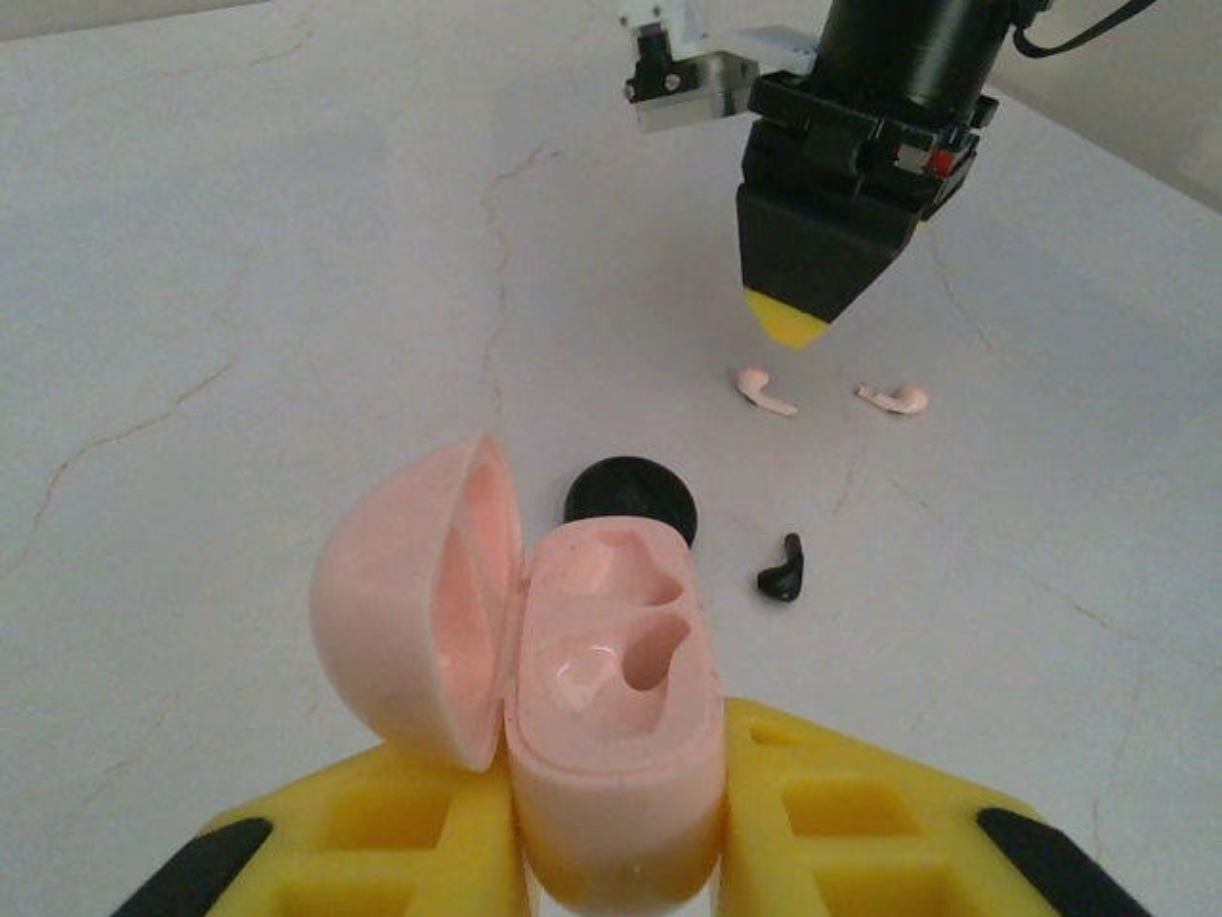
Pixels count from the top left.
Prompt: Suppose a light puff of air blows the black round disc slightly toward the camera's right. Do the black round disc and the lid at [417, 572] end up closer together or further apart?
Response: further apart

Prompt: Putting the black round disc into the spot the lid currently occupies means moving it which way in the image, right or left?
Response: left

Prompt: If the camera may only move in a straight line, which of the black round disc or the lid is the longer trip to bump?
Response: the black round disc

